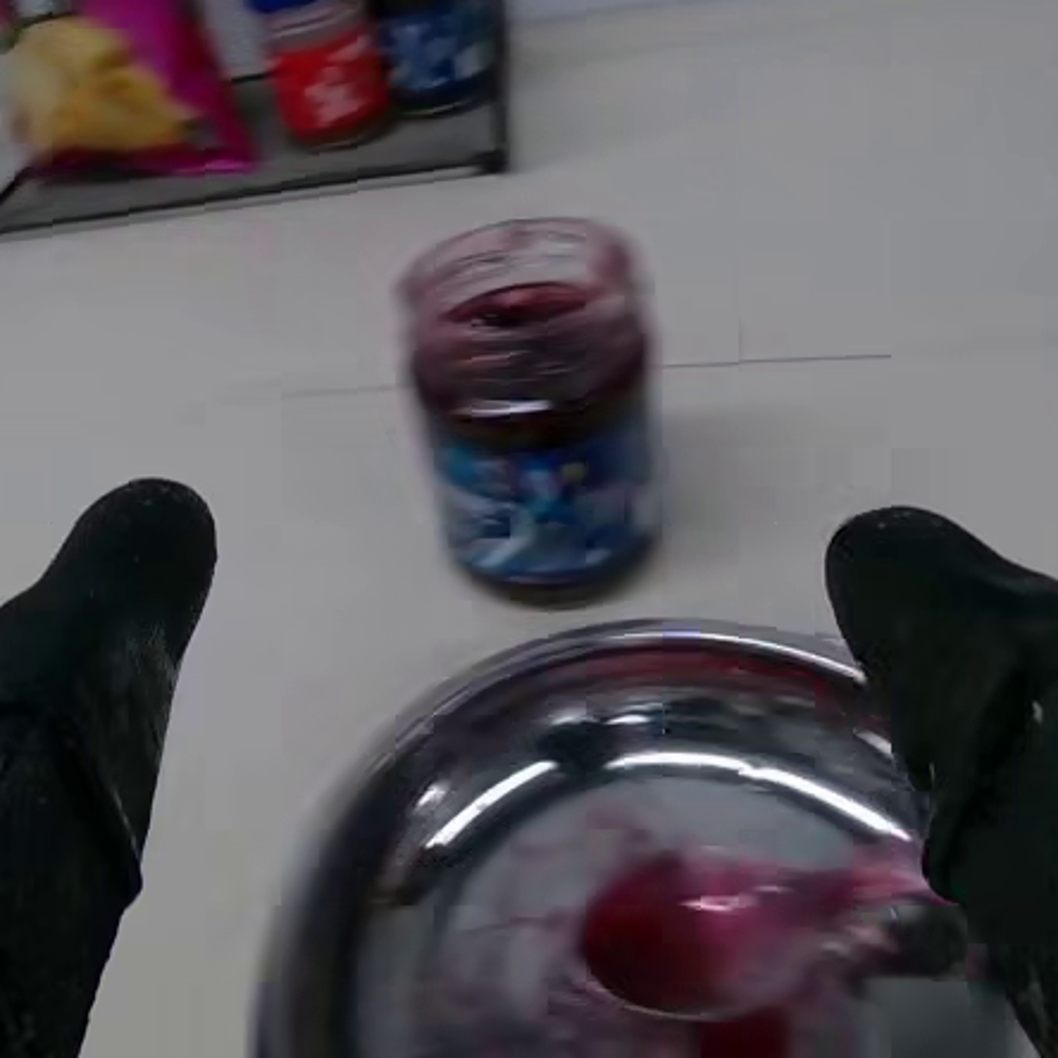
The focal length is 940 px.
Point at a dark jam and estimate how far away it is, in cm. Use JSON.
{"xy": [532, 349], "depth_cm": 20.0}
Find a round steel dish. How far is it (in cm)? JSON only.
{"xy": [594, 747], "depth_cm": 20.3}
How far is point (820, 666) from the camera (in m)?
0.188
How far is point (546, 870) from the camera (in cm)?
19.0
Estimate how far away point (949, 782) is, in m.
0.078
